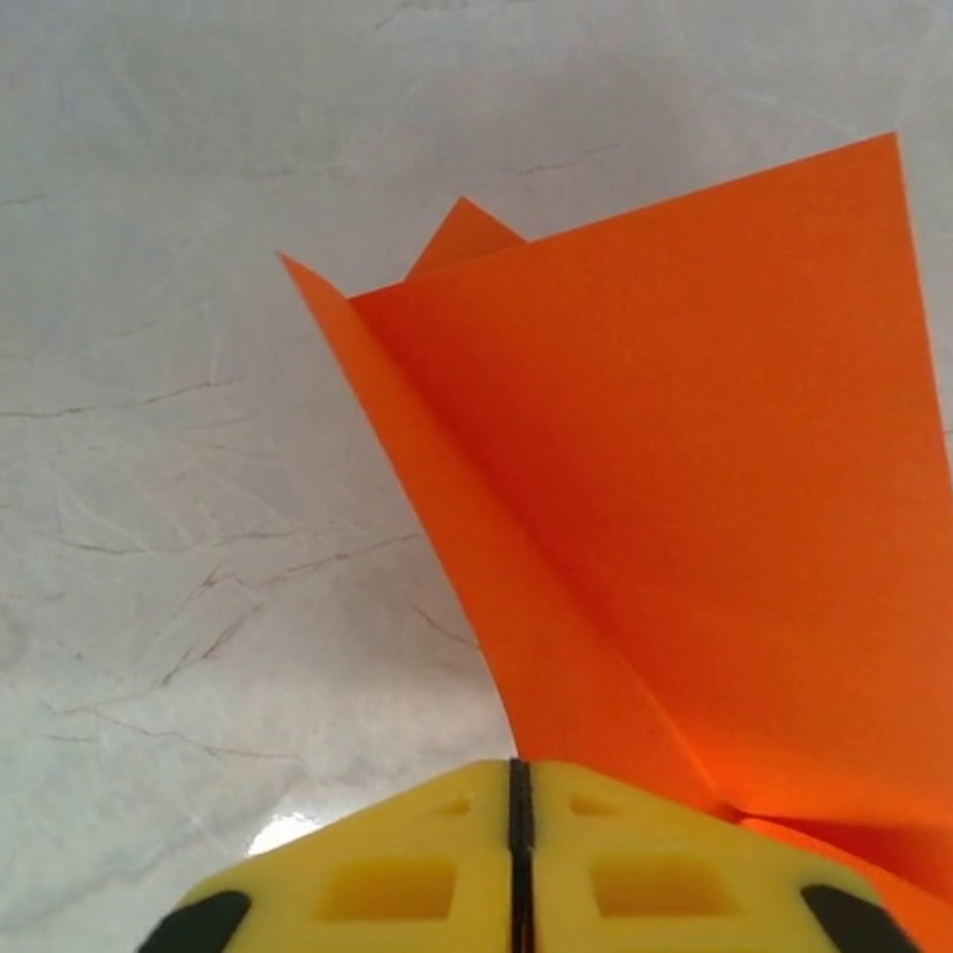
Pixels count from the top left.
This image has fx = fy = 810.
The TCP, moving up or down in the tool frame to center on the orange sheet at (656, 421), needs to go 3.3 centimeters up.
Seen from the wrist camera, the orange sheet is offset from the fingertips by 1.9 centimeters to the right.
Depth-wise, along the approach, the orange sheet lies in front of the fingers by 3.7 centimeters.
